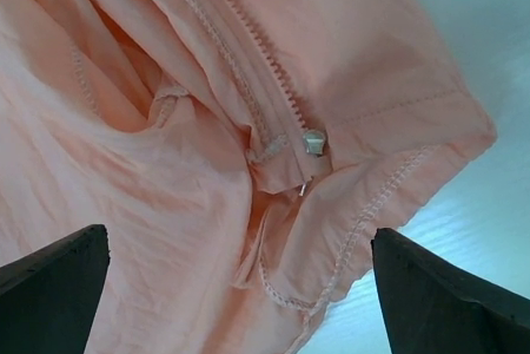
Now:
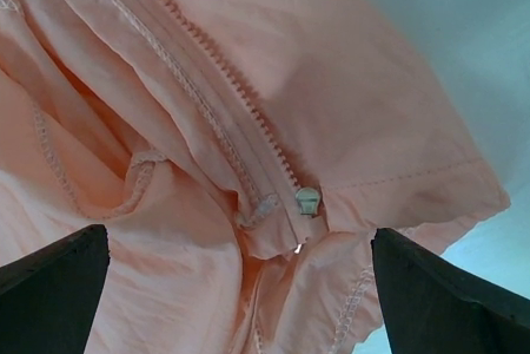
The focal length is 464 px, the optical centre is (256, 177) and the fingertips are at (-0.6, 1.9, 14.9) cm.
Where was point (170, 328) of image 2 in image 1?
[175, 274]
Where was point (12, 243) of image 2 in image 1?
[28, 194]
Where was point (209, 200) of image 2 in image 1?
[225, 133]
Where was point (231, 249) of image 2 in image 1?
[243, 179]
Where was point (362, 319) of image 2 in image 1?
[360, 255]
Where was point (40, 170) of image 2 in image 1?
[74, 94]
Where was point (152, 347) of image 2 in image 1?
[156, 295]
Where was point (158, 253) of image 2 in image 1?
[171, 190]
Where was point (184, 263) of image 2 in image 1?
[195, 201]
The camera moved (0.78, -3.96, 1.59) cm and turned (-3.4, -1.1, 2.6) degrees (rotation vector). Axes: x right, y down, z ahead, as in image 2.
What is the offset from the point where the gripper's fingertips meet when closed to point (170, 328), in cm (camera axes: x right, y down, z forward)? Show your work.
Match in image 1: (175, 274)
Lens distortion: small
Without the rotation = (175, 274) rotated by (3.4, 1.1, -2.6) degrees = (189, 249)
Disparity in y = 249 - 328 = -79 px
Pixels from centre = 249 - 177 = 72 px
Depth = (focal length * move down - pixels from centre * move ahead) / disparity = (464 * (-3.96) - 72 * 1.59) / (-79) = (-1837.44 - 114.48) / (-79) = -1951.92 / (-79) = 24.7 cm
Right of the camera = (x - centre x) * depth / focal length = (170 - 256) * 24.7 / 464 = -4.6 cm
Down from the camera = (y - centre y) * depth / focal length = (328 - 177) * 24.7 / 464 = 8.0 cm
Offset = (right, down, depth) - fingertips = (-4.6, 8.0, 24.7) - (-0.6, 1.9, 14.9) = (-4.0, 6.1, 9.8) cm
Would the fingertips close on that exact spot? no
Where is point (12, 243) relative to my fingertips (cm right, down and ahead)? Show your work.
Match in image 1: (28, 194)
Lens distortion: small
Without the rotation = (28, 194) rotated by (3.4, 1.1, -2.6) degrees = (40, 176)
Disparity in y = 176 - 243 = -67 px
Pixels from centre = 176 - 177 = -1 px
Depth = (focal length * move down - pixels from centre * move ahead) / disparity = (464 * (-3.96) - (-1) * 1.59) / (-67) = (-1837.44 - (-1.59)) / (-67) = -1835.85 / (-67) = 27.4 cm
Right of the camera ~ -14.5 cm
Down from the camera ~ 4.0 cm
Offset = (right, down, depth) - fingertips = (-14.5, 4.0, 27.4) - (-0.6, 1.9, 14.9) = (-13.9, 2.1, 12.5) cm
Would the fingertips close on that exact spot? no
